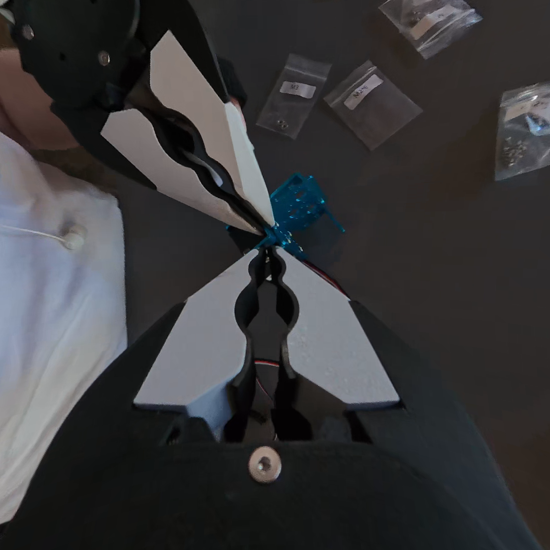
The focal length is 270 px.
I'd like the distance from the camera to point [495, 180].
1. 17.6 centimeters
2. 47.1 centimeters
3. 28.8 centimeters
1
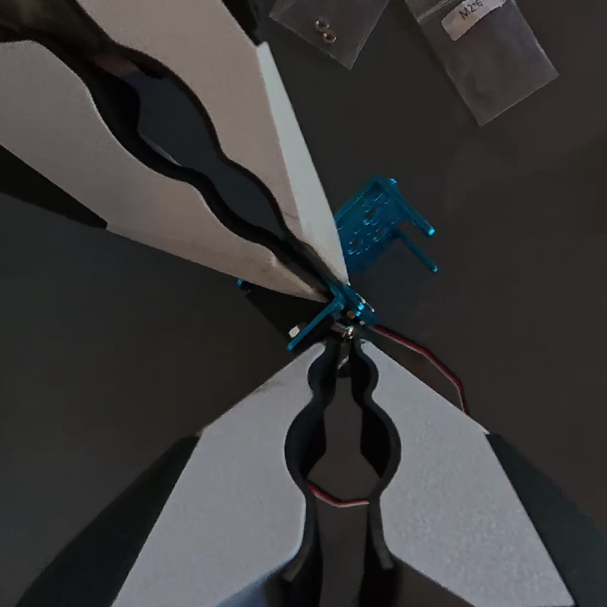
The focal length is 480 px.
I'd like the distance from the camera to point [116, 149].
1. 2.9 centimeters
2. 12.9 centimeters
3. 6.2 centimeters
2
